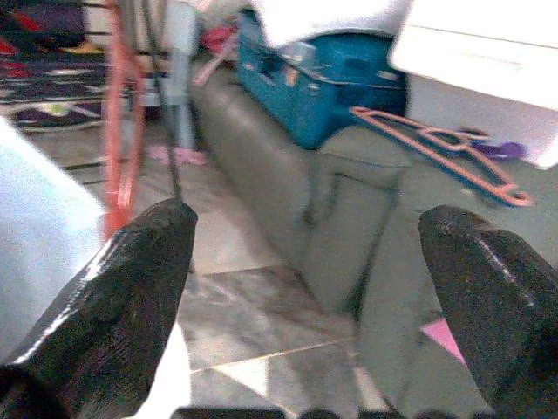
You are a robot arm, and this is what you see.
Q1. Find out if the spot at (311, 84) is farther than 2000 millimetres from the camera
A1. no

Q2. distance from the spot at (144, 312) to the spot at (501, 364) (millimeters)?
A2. 69 millimetres

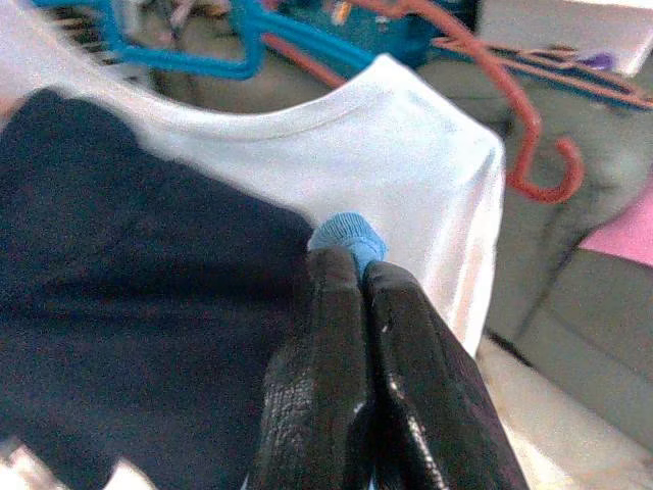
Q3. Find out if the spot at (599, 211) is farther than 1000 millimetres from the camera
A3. no

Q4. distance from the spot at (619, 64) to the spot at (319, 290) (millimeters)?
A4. 956 millimetres

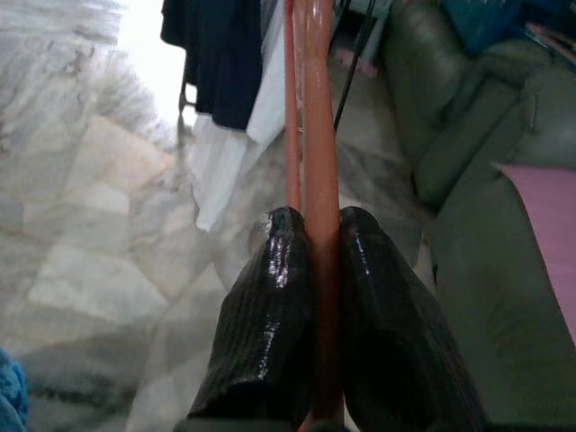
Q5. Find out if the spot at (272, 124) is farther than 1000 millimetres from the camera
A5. no

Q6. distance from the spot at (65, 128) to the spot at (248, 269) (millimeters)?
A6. 1181 millimetres

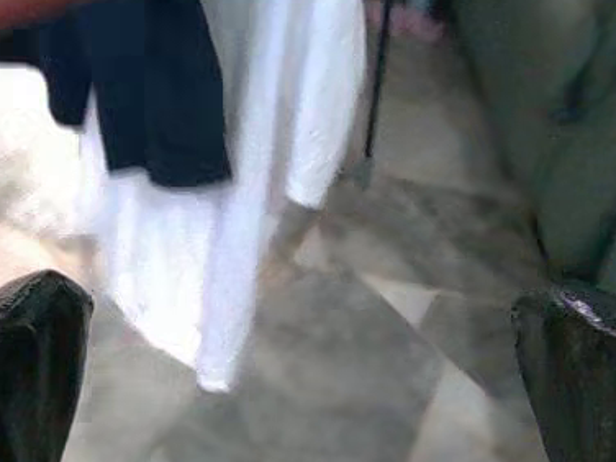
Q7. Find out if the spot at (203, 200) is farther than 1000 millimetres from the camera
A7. no

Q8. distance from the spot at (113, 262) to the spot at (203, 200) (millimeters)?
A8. 252 millimetres

